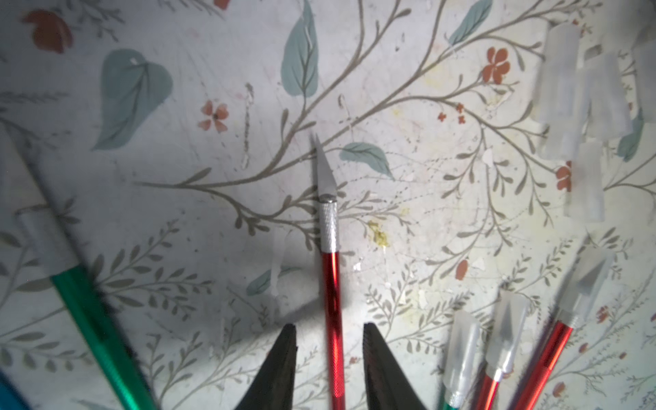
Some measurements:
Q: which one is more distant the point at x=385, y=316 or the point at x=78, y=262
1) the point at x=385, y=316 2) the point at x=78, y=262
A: 1) the point at x=385, y=316
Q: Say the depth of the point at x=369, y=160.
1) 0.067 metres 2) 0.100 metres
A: 2) 0.100 metres
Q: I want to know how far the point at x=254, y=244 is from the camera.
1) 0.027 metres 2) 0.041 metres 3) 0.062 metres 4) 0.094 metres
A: 4) 0.094 metres
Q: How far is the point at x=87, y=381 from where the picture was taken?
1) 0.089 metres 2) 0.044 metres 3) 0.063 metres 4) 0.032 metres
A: 1) 0.089 metres
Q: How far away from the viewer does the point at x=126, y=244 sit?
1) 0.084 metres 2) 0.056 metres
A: 1) 0.084 metres
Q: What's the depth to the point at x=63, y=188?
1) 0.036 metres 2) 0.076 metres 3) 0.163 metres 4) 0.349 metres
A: 2) 0.076 metres
